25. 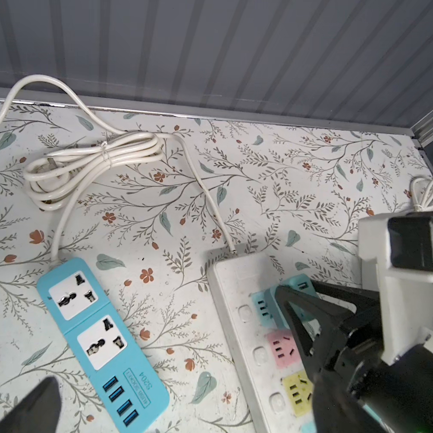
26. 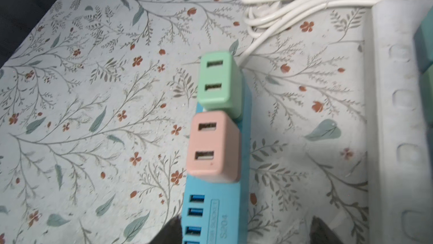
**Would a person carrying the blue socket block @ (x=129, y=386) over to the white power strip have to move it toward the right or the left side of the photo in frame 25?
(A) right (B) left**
A

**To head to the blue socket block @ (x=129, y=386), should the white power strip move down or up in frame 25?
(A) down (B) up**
A

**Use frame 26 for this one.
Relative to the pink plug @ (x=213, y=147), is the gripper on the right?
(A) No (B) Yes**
B

